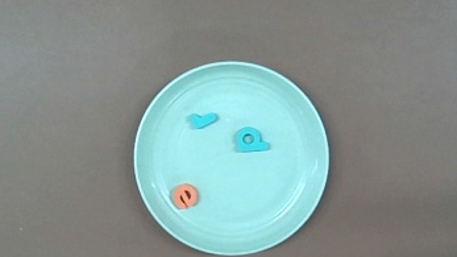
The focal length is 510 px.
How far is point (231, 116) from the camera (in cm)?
52.9
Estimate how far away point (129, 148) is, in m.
0.540
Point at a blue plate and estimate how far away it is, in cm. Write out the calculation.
Location: (231, 131)
Edges: (134, 158), (328, 158)
Apparent span = 328 − 134 = 194 px
Physical span ≈ 19.7 cm
Depth = focal length × physical span ÷ apparent span = 510 × 19.7 ÷ 194 = 51.8 cm
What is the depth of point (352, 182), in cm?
54.7
